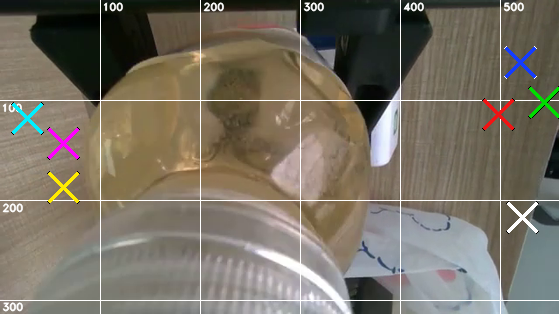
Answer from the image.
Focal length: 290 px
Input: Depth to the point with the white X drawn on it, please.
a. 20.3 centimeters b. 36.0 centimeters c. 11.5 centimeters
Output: a
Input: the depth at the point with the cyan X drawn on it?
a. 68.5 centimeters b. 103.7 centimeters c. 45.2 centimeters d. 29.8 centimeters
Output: d
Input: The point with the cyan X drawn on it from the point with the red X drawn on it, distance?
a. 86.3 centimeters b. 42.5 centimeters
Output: b
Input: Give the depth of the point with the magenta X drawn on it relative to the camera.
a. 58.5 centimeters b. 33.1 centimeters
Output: b
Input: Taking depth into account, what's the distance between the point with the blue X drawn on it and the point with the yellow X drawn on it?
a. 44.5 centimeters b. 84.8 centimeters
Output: a
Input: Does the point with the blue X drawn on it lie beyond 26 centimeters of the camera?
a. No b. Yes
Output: a
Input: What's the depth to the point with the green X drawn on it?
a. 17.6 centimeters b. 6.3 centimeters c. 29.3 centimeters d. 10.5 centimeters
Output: a
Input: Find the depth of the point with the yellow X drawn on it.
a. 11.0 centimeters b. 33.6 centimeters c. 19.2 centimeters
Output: b
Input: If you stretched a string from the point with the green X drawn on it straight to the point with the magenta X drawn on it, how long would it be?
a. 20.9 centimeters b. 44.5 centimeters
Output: b
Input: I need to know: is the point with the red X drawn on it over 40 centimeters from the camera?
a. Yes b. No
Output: b
